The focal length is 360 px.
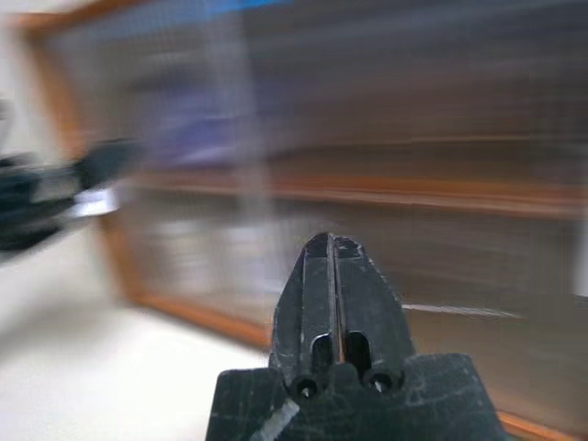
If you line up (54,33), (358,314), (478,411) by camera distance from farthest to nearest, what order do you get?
(54,33) → (358,314) → (478,411)

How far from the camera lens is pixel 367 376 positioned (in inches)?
2.41

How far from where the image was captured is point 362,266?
86 mm

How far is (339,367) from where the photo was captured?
6.0cm

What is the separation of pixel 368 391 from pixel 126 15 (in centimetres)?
35.2

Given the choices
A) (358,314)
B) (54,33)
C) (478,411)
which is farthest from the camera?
(54,33)

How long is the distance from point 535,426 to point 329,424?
0.284 m

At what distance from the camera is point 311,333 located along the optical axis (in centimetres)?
6.9

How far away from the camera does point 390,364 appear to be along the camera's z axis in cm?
6.3

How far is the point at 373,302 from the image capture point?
0.248 ft

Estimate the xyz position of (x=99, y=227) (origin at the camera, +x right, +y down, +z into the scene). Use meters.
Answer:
(-0.215, 0.008, 0.405)

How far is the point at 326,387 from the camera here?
0.060 metres

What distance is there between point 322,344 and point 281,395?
1.4 centimetres

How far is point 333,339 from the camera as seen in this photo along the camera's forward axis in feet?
0.226

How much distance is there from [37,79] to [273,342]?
0.385m

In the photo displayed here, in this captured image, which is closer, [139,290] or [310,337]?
[310,337]

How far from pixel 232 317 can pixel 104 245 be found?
17.4 cm

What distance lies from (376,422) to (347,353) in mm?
17

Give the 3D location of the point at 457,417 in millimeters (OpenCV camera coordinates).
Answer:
(24, 29, 52)

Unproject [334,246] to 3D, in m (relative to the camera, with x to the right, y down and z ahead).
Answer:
(0.012, 0.007, 0.096)

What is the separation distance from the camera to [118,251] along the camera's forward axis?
1.370 ft

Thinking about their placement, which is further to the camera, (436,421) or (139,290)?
(139,290)
